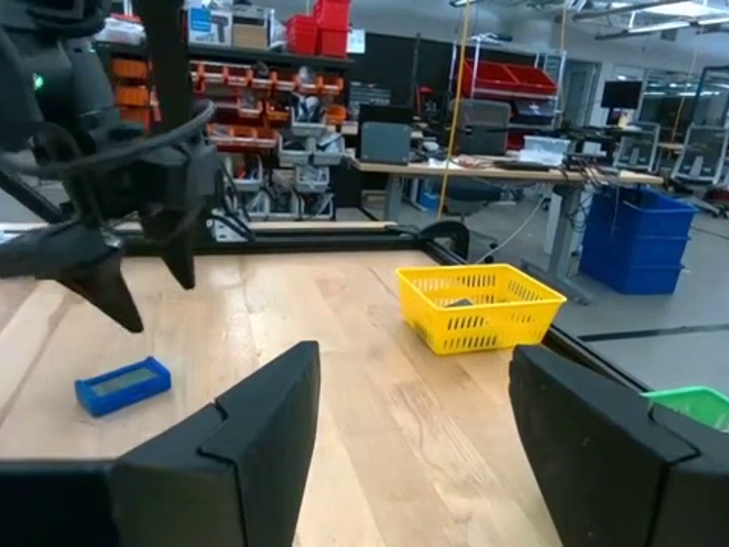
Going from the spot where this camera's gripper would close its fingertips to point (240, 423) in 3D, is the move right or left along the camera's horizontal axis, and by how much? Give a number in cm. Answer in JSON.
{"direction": "left", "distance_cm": 2.8}

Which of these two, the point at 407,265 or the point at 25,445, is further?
the point at 407,265

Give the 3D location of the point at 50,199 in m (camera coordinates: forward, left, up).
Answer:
(0.647, 0.417, 0.098)

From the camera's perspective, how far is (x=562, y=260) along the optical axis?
10.497ft

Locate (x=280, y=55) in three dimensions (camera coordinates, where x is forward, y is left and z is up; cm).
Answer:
(214.8, 37.0, 95.7)

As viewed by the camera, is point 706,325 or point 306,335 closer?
point 306,335

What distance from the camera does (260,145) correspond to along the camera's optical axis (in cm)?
229.0

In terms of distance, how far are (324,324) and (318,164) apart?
186.4 cm

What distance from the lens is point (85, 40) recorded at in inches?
12.42

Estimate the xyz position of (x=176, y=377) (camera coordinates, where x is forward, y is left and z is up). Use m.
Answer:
(0.416, 0.160, -0.089)

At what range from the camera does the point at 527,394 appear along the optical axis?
3.68 inches

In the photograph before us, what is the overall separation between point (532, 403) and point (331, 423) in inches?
11.93

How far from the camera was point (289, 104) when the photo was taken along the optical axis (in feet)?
7.368

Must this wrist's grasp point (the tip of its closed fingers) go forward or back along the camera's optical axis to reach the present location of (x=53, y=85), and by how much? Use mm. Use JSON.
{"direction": "forward", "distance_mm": 174}

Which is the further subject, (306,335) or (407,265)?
(407,265)

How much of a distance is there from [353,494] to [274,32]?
233.1 cm

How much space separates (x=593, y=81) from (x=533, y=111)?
1.640m

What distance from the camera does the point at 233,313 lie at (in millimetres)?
541

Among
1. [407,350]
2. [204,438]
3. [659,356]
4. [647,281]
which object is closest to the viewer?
[204,438]

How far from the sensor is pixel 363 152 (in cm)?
229.4

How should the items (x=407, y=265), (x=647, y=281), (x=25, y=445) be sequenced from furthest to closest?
(x=647, y=281) > (x=407, y=265) > (x=25, y=445)

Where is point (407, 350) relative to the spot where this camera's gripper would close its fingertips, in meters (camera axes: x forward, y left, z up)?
(0.383, -0.033, -0.058)

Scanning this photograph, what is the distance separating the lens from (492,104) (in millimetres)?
3264

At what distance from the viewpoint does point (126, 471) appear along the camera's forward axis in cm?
3.6

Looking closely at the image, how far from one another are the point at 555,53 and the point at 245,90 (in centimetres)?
366.2

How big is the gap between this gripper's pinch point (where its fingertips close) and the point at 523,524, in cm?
24.6

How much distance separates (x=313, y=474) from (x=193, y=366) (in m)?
0.170
